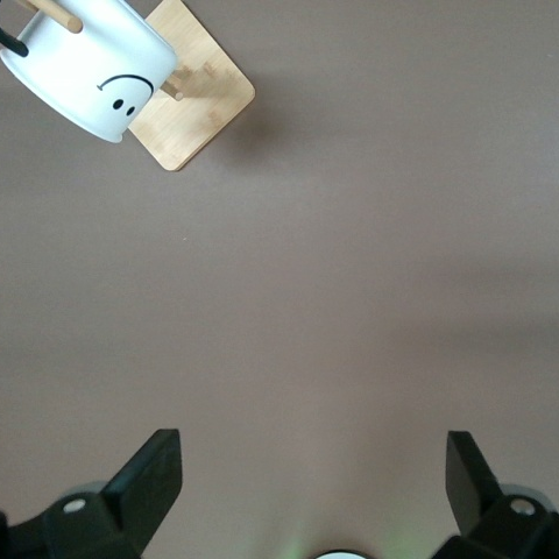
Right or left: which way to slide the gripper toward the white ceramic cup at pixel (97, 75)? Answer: Left
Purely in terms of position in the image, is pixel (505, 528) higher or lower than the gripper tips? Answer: Lower
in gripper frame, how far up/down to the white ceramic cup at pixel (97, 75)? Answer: Up 193 mm
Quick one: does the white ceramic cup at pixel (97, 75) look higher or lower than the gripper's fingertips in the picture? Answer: Higher
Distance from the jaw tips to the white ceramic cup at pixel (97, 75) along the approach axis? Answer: 161 mm
